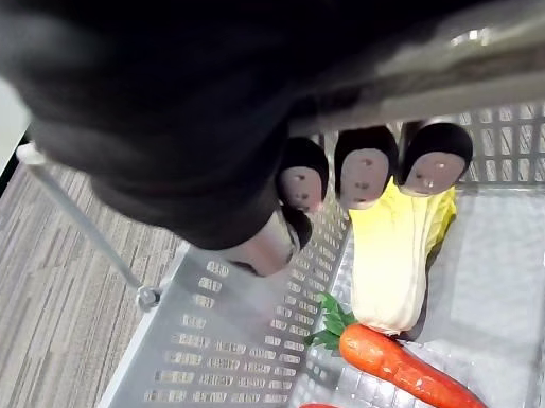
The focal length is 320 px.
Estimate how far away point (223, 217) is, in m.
0.072
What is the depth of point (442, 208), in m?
0.312
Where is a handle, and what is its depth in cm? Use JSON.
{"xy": [497, 58], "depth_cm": 4.9}
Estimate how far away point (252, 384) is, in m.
0.290
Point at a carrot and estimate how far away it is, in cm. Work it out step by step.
Position in the image: (411, 371)
Endpoints: (409, 394), (425, 362)
Size in the image = √((425 − 409)² + (394 − 362)²) = 36 px
Physical size ≈ 2.9 cm
Depth = focal length × physical size / size in the image = 320 × 2.9 / 36 = 25.8 cm
